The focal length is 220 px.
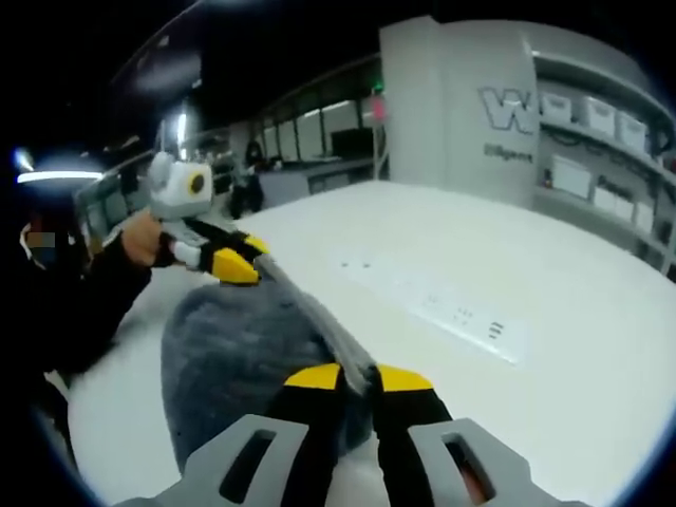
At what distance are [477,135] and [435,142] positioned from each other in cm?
47.2

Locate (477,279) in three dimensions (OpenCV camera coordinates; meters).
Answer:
(0.175, 0.020, 0.278)

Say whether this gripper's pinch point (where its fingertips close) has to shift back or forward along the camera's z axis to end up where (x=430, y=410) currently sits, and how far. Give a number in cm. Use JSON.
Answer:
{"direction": "back", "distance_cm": 6.3}

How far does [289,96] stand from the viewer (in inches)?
150.68

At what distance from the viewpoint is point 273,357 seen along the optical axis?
14.3cm

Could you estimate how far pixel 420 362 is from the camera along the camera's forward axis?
0.182 meters

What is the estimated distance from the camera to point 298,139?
4.304 meters

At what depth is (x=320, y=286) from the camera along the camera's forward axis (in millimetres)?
298

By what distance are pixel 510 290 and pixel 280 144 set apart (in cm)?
573.5

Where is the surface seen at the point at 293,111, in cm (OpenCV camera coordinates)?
(-131.3, -341.3, 399.3)

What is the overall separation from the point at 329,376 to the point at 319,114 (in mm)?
4660

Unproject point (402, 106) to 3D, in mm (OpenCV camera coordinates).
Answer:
(558, -1752, 1970)

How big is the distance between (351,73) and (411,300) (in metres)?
4.098

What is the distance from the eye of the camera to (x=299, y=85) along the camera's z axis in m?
3.453

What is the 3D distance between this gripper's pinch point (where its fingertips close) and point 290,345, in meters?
0.059

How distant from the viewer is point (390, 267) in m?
0.324

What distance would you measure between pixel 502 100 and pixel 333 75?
9.936 ft

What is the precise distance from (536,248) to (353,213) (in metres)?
0.437

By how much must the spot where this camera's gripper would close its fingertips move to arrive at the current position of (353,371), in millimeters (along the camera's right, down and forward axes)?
(-11, -2, -24)

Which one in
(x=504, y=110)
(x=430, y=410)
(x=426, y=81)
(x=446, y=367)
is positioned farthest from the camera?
(x=426, y=81)

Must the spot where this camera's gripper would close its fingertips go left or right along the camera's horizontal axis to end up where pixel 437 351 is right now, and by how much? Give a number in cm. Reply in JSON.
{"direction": "right", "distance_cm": 6.9}

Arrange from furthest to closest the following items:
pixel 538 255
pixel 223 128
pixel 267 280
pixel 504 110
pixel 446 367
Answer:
1. pixel 223 128
2. pixel 504 110
3. pixel 538 255
4. pixel 267 280
5. pixel 446 367

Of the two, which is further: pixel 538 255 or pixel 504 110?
pixel 504 110

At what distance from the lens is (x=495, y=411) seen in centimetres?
12.3

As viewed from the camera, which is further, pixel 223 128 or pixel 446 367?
pixel 223 128

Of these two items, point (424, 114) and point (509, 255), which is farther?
point (424, 114)

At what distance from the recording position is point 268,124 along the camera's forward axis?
15.200ft
